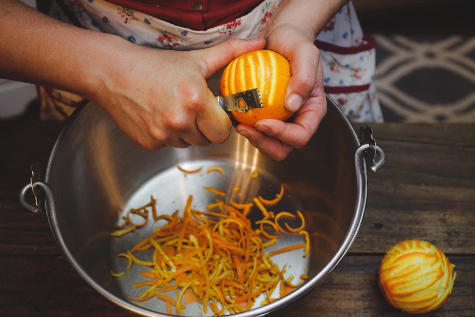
[request] what depth is pixel (210, 108) at
Measure in m. Round it. Answer in JSON.
[reply] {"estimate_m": 0.50}
[request] Say the depth of the peeled orange on table @ (416, 276). Measure in m. Round it. Answer in JSON.
[reply] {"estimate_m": 0.52}
[request] Tell me the distance between the camera and pixel (256, 22). Measure in m. Round it. Answer in JSON.
[reply] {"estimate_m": 0.64}
[request] What's the spatial distance between the peeled orange on table @ (416, 276) and pixel (39, 270)? Measure in m. Round it. Answer in JSON.
[reply] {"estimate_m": 0.38}
[request] Could you work out the distance between pixel (256, 22) and pixel (290, 166)? Measure in m. Round it. Answer in JSON.
[reply] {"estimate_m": 0.18}
[request] Looking at this photo, is pixel (290, 166) or pixel (39, 270) farther from where the picture was taken? Answer in JSON.
[reply] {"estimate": "pixel (290, 166)"}
